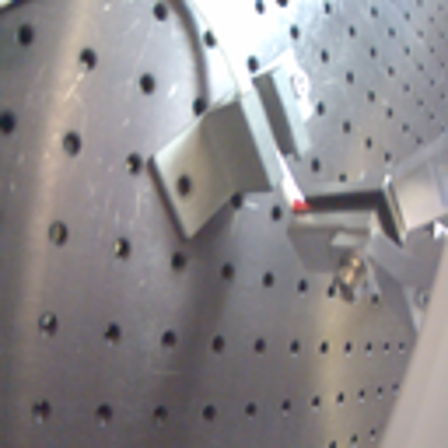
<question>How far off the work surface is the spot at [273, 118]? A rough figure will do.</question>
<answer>19mm</answer>
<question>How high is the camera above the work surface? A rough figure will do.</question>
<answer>133mm</answer>
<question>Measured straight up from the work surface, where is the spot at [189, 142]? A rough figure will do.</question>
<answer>0mm</answer>
